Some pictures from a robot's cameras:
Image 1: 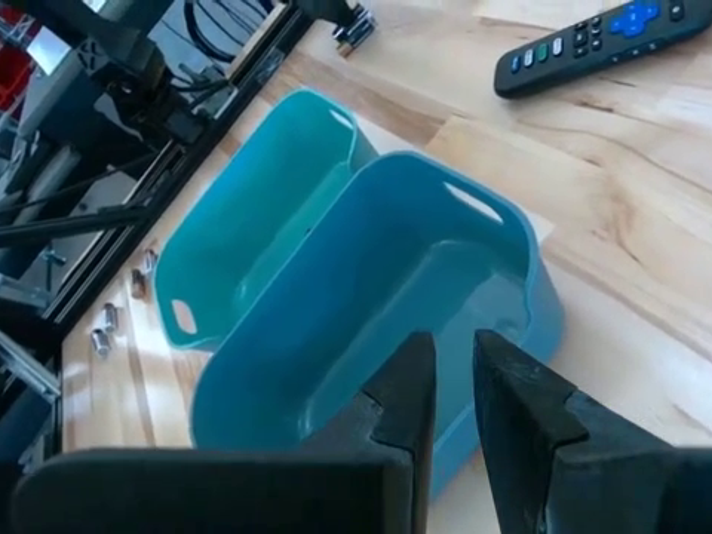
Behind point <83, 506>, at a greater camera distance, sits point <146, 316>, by 22.3 inches.
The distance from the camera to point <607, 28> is 11.5 inches.
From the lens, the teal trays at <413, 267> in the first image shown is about 12.9 inches away.
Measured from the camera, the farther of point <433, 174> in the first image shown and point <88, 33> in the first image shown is point <88, 33> in the first image shown.
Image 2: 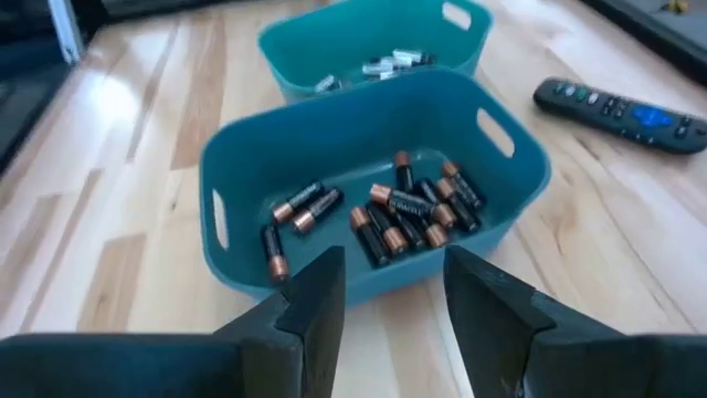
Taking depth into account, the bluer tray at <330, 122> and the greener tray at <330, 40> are 6.8 inches apart.
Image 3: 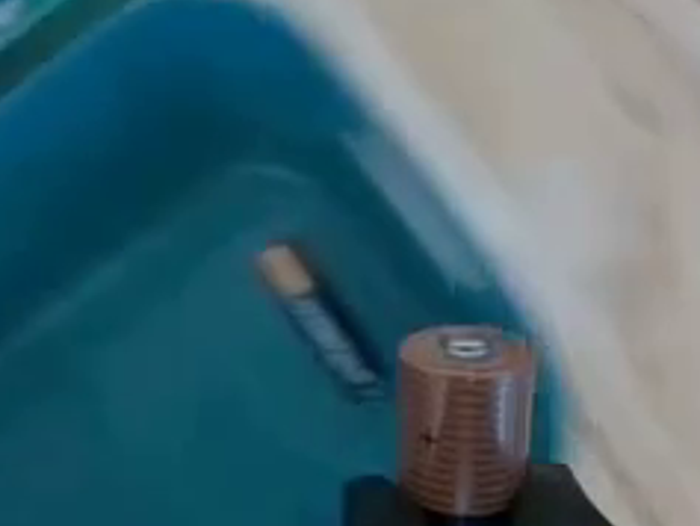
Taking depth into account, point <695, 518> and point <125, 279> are 6.8 inches apart.
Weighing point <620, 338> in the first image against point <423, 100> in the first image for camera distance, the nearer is point <620, 338> in the first image.
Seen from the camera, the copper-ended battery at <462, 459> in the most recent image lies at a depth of 3.6 inches.
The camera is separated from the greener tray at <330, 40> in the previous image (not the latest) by 16.1 inches.
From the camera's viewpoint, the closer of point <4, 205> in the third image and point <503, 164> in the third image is point <4, 205> in the third image.
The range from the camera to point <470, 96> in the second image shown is 10.6 inches.
